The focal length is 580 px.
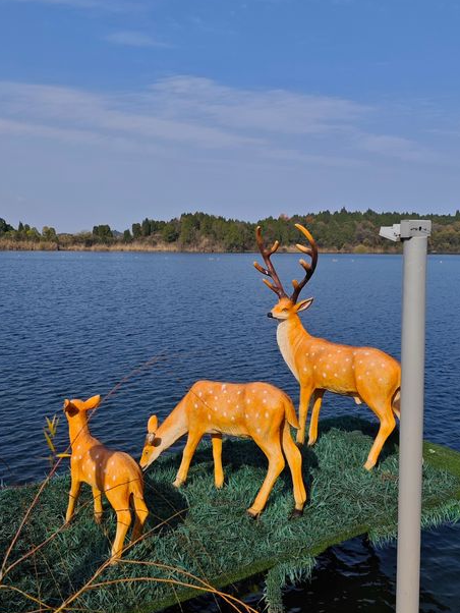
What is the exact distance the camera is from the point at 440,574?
10.5 m

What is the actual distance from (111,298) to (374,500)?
138 feet

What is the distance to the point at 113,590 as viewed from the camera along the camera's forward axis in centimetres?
730

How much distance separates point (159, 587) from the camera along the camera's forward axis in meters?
7.34

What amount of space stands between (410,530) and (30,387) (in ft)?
59.1

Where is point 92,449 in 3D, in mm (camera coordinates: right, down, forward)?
(-2002, 2076, 8340)

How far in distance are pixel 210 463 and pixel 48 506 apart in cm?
322

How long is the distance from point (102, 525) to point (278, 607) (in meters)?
2.78

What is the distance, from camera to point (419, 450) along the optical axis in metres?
5.12

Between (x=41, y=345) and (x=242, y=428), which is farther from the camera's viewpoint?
(x=41, y=345)

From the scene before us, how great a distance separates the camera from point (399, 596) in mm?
5342

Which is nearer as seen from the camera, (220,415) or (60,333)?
(220,415)

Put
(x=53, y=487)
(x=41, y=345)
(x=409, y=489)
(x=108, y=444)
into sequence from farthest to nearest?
(x=41, y=345), (x=108, y=444), (x=53, y=487), (x=409, y=489)

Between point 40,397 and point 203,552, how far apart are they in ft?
43.5

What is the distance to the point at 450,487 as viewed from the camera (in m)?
10.3

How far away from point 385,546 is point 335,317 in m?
30.6

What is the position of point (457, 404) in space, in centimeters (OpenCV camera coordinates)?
(789, 342, 2052)

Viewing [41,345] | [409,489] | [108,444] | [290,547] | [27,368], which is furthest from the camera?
[41,345]

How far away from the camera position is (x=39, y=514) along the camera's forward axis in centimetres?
884

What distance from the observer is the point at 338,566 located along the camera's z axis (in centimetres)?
1054

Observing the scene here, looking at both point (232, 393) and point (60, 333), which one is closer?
point (232, 393)

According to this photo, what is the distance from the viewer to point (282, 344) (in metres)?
11.8

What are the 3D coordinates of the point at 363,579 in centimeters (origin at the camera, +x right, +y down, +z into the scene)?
(229, 470, 1015)
